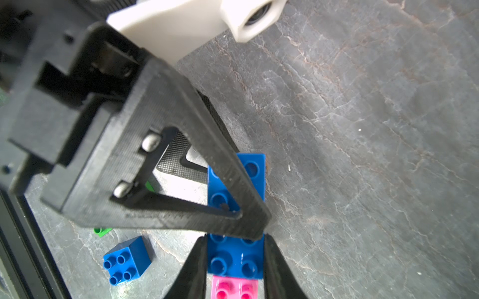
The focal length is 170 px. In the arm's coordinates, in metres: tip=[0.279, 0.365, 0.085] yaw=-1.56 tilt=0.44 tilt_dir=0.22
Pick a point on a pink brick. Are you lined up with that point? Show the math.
Pink brick: pixel (234, 287)
Going straight down, the gripper lands at: (236, 244)
Error right in the image: about -0.001 m
Error up in the image: about -0.022 m
Image right, in the arm's axes = (cos(yaw), sin(yaw)) = (cos(-1.56), sin(-1.56)) = (0.011, -1.000)
Image up, in the arm's axes = (-sin(yaw), cos(yaw)) = (1.000, 0.011)
Move = error right * image right + error up * image up = -0.001 * (0.011, -1.000) + (-0.022) * (1.000, 0.011) = (-0.022, 0.001) m
Goal = tip + move = (0.279, 0.365) + (-0.022, 0.001) = (0.257, 0.366) m
Distance to move = sqrt((-0.022)^2 + 0.001^2) = 0.022 m
Lined up (within 0.02 m)? 0.022 >= 0.02, so no
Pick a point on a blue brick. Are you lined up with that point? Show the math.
Blue brick: pixel (236, 258)
Going straight down, the gripper lands at: (236, 244)
Error right in the image: about 0.000 m
Error up in the image: about -0.004 m
Image right, in the arm's axes = (cos(yaw), sin(yaw)) = (cos(-1.56), sin(-1.56)) = (0.011, -1.000)
Image up, in the arm's axes = (-sin(yaw), cos(yaw)) = (1.000, 0.011)
Move = error right * image right + error up * image up = 0.000 * (0.011, -1.000) + (-0.004) * (1.000, 0.011) = (-0.004, 0.000) m
Goal = tip + move = (0.279, 0.365) + (-0.004, 0.000) = (0.275, 0.365) m
Distance to move = sqrt((-0.004)^2 + 0.000^2) = 0.004 m
Lined up (within 0.02 m)? 0.004 < 0.02, so yes
